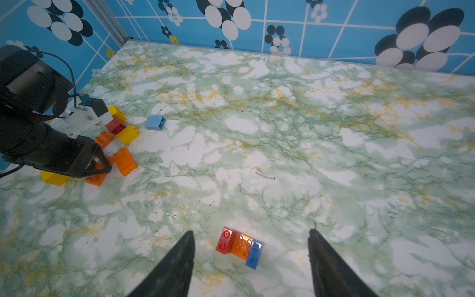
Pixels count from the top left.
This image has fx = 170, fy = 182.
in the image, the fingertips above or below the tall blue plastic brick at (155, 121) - Below.
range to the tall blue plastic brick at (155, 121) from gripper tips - 40.6 cm.
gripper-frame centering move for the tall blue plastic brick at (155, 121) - Left 23.3 cm, down 4.5 cm.
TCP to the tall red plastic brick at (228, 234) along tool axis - 11.7 cm.
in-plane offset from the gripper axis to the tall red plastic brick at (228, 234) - Left 3.5 cm, down 15.2 cm.
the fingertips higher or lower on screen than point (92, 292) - Higher.
